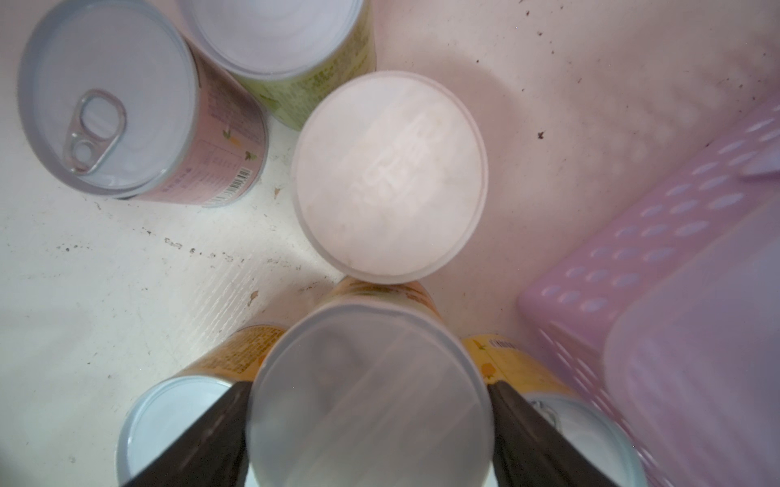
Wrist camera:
* **in-plane offset from the tool axis to the white-lidded tin at (142, 124):** left 3.8 in and up 3.1 in
* **the white-lidded tin at (142, 124) offset from the fingertips along pointing direction:** 2.2 in
